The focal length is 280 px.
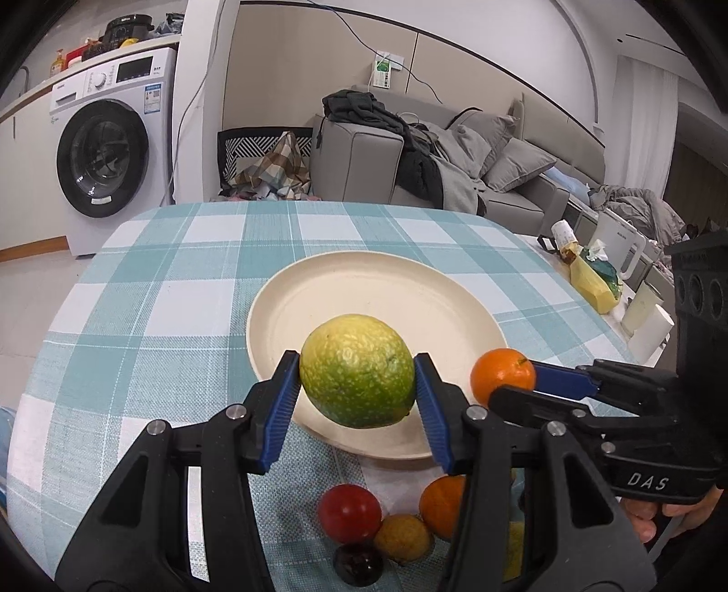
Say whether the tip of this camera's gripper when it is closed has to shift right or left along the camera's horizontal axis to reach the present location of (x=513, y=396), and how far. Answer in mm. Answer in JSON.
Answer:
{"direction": "right", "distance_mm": 78}

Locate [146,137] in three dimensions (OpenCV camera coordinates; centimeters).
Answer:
(-72.1, -51.4, 66.5)

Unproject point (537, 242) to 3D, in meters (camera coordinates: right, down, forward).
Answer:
(0.582, -0.138, 0.751)

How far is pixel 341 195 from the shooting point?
935mm

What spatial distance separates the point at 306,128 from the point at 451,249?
129.5 centimetres

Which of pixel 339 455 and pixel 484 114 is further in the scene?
pixel 484 114

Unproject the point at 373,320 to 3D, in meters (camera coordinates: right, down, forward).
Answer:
(0.007, 0.014, 0.111)

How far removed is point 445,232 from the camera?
0.416 metres

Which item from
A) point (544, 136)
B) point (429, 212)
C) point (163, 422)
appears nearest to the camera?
point (163, 422)

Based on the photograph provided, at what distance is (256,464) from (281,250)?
26.0cm

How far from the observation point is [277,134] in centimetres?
128.7

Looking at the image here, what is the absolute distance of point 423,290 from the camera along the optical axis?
26.2 centimetres

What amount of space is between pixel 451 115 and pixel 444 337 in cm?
163.3

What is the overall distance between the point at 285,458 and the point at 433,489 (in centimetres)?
8.1

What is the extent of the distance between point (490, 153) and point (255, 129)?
119.2cm

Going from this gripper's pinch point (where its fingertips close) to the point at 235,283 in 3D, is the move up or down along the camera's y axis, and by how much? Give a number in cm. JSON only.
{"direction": "up", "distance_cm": 3.7}

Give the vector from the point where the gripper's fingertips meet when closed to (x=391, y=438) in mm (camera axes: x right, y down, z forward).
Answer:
(22, 56, 18)

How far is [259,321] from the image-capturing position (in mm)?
186

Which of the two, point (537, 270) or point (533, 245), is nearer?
point (537, 270)

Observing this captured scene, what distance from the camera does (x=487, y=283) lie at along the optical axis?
1.039 feet

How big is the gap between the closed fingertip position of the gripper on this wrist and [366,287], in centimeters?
13.0

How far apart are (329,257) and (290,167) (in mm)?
1235

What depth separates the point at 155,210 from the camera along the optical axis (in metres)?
0.338

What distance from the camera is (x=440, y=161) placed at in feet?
3.275

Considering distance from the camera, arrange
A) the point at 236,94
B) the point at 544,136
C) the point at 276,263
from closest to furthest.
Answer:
1. the point at 276,263
2. the point at 236,94
3. the point at 544,136

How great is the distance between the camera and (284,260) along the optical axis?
0.285 meters

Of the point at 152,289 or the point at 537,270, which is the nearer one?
the point at 152,289
